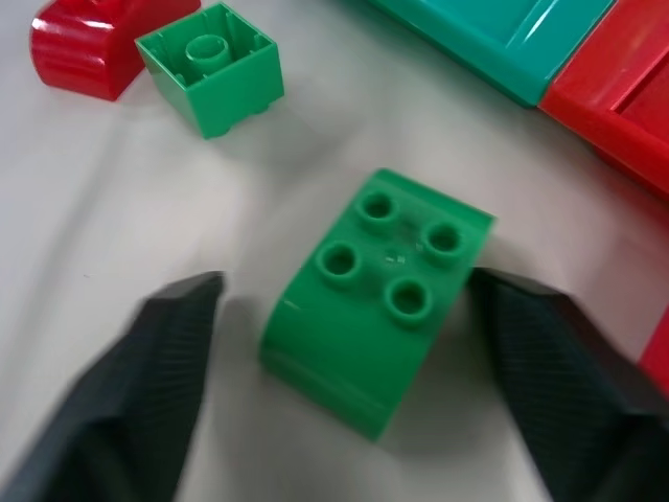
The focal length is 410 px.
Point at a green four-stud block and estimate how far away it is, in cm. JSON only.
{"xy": [378, 298], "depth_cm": 8.1}
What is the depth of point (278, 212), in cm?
11.4
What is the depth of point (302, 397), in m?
0.089
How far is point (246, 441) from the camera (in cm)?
8.4
